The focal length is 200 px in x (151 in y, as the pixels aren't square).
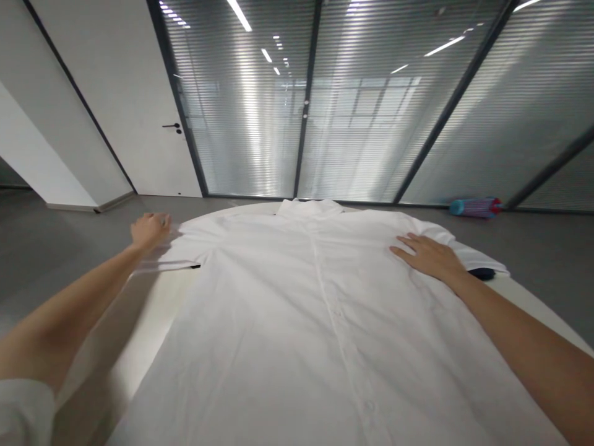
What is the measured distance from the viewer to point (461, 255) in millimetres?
483

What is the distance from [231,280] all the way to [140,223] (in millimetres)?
296

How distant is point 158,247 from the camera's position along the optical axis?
42.1 centimetres

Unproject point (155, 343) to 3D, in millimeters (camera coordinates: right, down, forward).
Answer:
(-195, 221, 241)

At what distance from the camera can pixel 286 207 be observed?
0.591 metres

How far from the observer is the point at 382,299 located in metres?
0.359

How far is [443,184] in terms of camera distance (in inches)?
90.62

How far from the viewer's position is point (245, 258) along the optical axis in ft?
1.309

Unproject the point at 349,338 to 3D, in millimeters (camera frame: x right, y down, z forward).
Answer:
(67, 207, 281)

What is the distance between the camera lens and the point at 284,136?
4838 millimetres

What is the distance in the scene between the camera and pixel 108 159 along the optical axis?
1844 millimetres

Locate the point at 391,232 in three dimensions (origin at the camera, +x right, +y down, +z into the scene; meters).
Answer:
(0.233, 0.030, 0.550)

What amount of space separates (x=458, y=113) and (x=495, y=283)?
266.5 centimetres

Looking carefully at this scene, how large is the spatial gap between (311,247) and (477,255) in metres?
0.355

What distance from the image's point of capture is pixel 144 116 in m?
1.600

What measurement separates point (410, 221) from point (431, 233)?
57 millimetres
